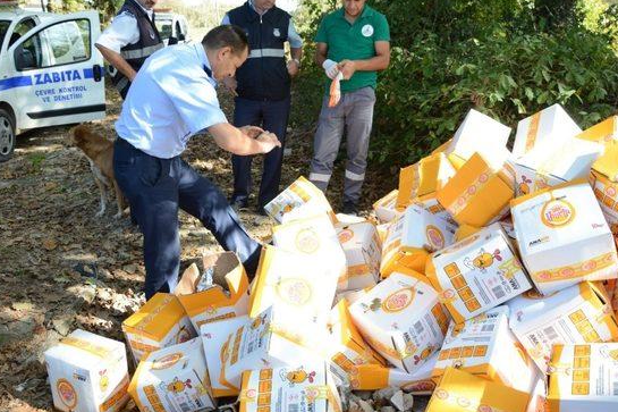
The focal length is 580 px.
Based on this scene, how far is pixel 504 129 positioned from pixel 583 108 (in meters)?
1.73

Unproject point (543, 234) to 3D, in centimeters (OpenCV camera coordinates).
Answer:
(101, 12, 250)

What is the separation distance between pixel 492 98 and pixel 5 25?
19.0ft

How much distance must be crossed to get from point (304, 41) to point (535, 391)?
19.4 feet

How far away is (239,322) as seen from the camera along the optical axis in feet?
8.90

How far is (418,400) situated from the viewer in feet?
8.74

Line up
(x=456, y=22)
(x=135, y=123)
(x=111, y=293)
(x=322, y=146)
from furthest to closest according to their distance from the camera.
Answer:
(x=456, y=22) → (x=322, y=146) → (x=111, y=293) → (x=135, y=123)

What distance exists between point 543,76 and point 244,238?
2783 millimetres

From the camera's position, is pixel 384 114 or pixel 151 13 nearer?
pixel 151 13

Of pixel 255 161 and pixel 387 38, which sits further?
pixel 255 161

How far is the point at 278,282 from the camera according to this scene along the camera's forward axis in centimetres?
275

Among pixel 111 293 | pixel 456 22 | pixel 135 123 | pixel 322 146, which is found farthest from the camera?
pixel 456 22

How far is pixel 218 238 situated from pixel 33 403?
1.26m

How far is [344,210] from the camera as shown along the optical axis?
15.5 feet

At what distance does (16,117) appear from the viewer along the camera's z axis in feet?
22.6

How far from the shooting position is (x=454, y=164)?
11.4 feet

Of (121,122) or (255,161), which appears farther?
(255,161)

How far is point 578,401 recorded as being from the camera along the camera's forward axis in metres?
2.02

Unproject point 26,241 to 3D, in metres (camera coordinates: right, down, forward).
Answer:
(-2.23, 0.28, 4.52)

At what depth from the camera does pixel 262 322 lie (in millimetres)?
2549

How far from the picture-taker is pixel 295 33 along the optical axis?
454 cm

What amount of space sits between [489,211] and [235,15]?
99.8 inches

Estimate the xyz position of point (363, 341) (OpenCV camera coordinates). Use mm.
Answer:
(264, 656, 2815)
